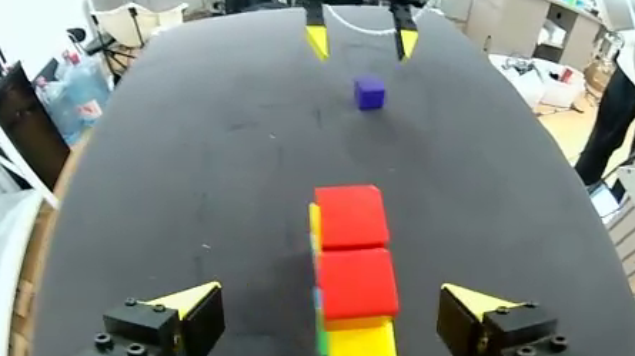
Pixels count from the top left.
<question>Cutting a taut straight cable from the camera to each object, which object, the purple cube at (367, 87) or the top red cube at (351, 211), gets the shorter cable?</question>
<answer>the top red cube</answer>
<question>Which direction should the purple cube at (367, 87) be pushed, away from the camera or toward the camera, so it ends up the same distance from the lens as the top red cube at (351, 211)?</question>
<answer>toward the camera</answer>
